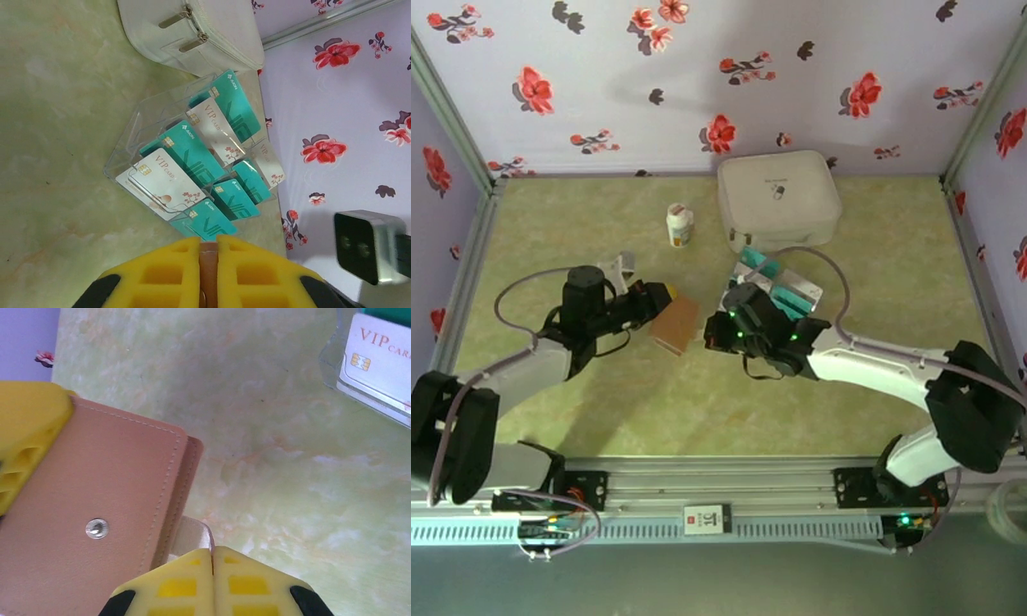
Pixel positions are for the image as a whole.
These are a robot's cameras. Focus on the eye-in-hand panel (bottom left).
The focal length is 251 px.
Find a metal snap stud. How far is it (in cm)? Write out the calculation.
Location: (96, 528)
Endpoints: (85, 528), (108, 528)
Apparent size = 108 - 85 = 23 px
Real size ~ 1.0 cm
Depth = focal length * real size / apparent size = 251 * 1.0 / 23 = 10.9 cm
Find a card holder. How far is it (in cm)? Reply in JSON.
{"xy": [96, 494], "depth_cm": 11.0}
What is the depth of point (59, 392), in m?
0.10
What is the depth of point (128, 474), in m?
0.11
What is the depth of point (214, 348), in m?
0.25
